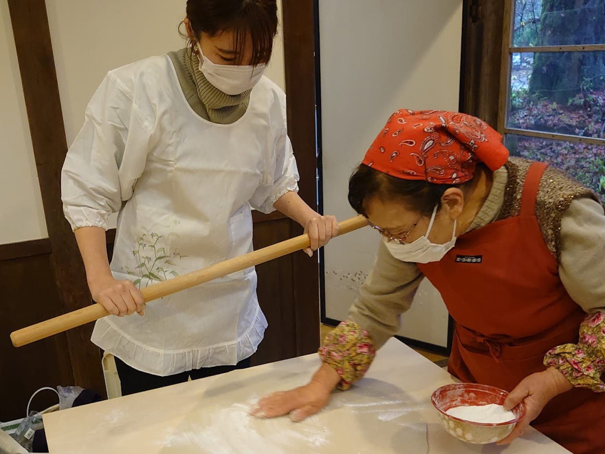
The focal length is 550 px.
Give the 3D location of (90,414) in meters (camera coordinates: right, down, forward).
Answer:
(-0.42, 0.37, 1.09)

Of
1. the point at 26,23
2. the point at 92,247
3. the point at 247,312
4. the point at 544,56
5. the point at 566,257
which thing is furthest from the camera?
the point at 544,56

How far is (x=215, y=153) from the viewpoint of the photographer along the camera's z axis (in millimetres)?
1217

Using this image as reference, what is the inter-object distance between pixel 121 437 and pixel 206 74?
2.38 feet

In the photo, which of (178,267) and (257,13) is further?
(178,267)

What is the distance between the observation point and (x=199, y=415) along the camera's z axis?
1.08 metres

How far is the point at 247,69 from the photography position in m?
1.12

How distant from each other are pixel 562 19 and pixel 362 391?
1650 mm

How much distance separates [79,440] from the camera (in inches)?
40.0

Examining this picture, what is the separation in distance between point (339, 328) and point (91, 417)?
525mm

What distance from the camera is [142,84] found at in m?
1.15

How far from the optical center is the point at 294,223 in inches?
86.4

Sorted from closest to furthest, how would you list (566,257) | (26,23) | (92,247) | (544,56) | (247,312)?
(566,257)
(92,247)
(247,312)
(26,23)
(544,56)

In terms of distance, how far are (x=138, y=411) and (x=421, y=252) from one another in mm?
637

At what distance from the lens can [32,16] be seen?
1.67 meters

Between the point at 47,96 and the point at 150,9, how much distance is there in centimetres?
45

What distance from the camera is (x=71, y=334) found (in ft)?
6.35

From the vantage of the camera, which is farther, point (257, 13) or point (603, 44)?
point (603, 44)

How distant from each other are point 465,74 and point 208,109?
1534 millimetres

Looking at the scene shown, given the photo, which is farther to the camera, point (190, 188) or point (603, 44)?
point (603, 44)

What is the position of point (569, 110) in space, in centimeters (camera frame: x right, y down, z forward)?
(100, -44, 209)

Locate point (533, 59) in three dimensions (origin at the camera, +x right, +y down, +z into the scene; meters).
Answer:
(0.90, -0.65, 2.17)

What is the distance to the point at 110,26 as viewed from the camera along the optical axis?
1.80 m
